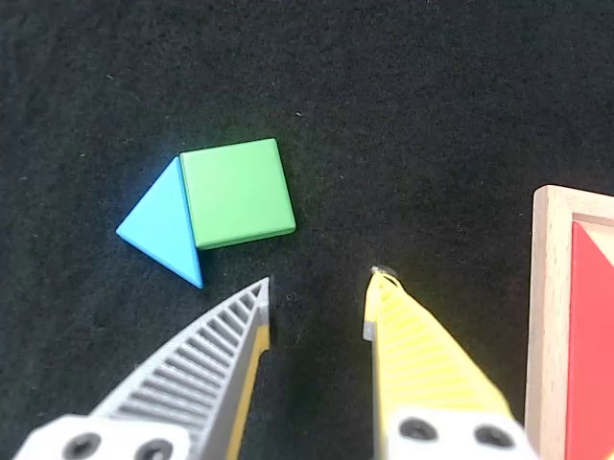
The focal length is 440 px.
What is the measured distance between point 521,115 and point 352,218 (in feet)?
0.28

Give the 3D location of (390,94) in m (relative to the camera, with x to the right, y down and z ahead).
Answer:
(0.039, -0.053, 0.179)

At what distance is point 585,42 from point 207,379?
8.35 inches

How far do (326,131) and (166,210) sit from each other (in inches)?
2.70

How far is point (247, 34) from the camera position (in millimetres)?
178

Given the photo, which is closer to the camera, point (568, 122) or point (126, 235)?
point (126, 235)

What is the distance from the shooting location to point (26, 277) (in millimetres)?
147

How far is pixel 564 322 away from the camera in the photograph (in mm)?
158

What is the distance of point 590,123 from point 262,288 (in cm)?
15.9

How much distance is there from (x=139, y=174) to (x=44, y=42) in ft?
0.21

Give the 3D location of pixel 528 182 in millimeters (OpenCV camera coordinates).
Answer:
(93, -17, 176)

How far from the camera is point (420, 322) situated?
0.11m

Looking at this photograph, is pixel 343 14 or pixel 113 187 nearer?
pixel 113 187

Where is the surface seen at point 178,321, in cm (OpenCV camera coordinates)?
(-4.0, 3.3, 14.9)

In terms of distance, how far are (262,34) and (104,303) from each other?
0.12 metres

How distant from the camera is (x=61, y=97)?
0.16 metres

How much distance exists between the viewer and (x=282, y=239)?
6.29 inches

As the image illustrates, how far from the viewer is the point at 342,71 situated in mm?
179

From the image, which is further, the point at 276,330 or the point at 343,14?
the point at 343,14

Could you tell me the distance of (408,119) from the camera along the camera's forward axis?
0.18m

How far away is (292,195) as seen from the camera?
0.16m
